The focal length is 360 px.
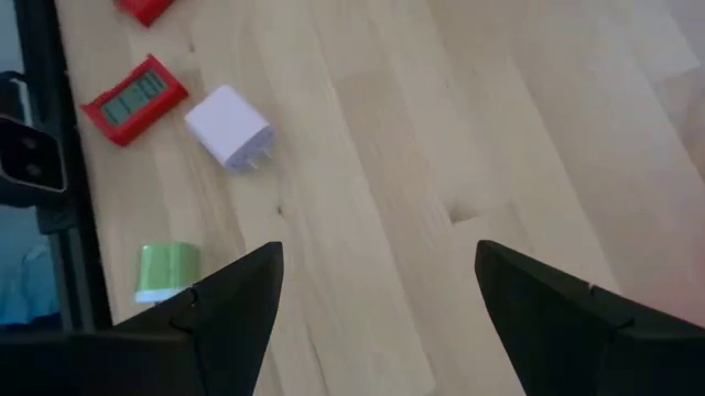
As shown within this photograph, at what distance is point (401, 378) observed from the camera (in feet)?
0.749

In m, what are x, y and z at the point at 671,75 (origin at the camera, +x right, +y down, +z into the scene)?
(0.249, -0.094, 0.277)

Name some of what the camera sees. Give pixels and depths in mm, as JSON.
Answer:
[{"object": "screen", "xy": [136, 100], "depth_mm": 253}, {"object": "green block", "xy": [169, 271], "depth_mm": 214}, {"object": "pale pink block", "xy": [229, 127], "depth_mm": 234}]

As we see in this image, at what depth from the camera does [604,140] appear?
264 mm

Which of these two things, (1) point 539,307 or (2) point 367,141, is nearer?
(1) point 539,307

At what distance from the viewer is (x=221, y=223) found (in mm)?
247

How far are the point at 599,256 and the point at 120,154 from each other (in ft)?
1.137

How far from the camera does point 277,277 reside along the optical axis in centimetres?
10.0

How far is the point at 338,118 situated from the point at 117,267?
18.5 cm

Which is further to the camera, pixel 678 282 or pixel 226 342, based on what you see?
pixel 678 282

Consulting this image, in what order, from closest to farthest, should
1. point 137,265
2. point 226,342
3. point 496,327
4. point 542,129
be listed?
point 226,342
point 496,327
point 137,265
point 542,129

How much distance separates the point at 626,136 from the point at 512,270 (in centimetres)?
25.2

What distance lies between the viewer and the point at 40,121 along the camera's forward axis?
257 mm

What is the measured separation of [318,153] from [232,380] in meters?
0.199

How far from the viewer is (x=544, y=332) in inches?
2.98

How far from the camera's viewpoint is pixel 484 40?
0.920ft

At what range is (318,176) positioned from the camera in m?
0.255

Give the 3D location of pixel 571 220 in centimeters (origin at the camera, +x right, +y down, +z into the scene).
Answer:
(15.5, 1.8, 25.1)
